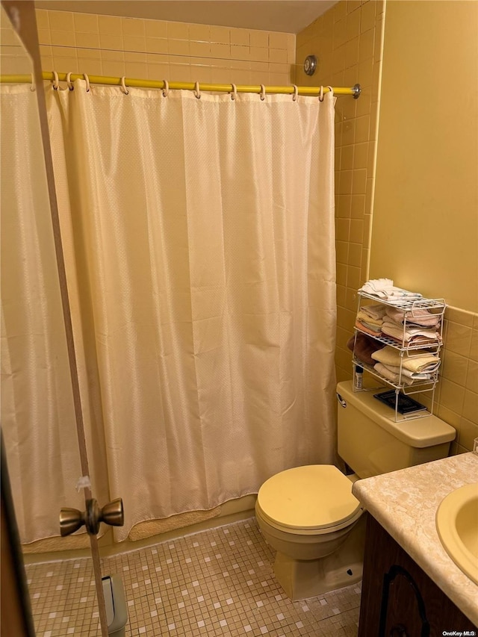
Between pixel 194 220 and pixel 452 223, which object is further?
pixel 194 220

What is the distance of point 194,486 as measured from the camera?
2.10m

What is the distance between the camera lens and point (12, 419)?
1.18m

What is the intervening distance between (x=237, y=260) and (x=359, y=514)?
1.10 m

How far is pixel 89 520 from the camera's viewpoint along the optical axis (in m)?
0.88

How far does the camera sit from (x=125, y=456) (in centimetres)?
194

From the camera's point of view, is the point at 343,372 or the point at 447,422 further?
the point at 343,372

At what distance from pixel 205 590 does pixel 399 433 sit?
1050 millimetres

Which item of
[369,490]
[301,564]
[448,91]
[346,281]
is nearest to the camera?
[369,490]

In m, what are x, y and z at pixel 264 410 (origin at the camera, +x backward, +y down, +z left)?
(-2.10, 0.43, -0.12)

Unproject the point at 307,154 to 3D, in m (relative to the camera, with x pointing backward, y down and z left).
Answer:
(-1.89, -0.69, -0.29)

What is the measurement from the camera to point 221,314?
1939mm

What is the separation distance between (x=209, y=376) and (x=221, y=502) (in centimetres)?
65

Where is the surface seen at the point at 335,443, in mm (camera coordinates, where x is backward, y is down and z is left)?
(-2264, 630, -486)

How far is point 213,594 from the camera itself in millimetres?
1832

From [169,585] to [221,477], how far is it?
0.49m

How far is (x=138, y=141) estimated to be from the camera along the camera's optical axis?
1.67 metres

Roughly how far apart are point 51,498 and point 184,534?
35.8 inches

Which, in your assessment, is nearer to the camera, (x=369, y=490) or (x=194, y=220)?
(x=369, y=490)

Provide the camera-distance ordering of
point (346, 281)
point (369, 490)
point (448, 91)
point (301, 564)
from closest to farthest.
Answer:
point (369, 490) < point (448, 91) < point (301, 564) < point (346, 281)

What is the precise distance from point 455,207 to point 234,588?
1.69 m

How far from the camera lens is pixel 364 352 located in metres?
1.75

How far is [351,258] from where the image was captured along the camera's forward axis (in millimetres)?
2062
